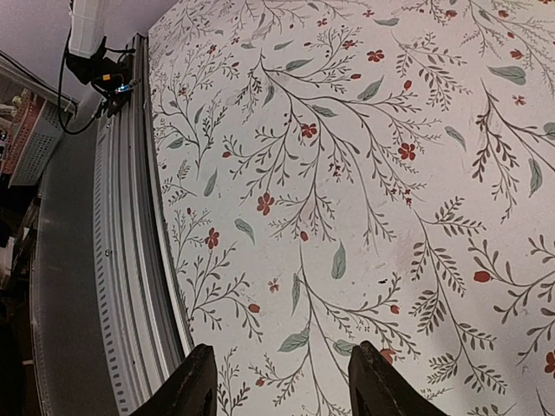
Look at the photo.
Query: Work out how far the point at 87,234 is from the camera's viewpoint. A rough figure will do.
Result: I'd say 17 inches.
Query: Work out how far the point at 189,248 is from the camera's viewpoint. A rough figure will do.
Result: I'd say 11 inches.
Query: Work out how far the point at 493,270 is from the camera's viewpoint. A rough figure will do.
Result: I'd say 6 inches.
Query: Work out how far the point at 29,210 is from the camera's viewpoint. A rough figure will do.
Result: I'd say 27 inches.
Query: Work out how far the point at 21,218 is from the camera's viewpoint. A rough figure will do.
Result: I'd say 30 inches.
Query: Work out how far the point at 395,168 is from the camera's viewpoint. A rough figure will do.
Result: I'd say 8 inches.
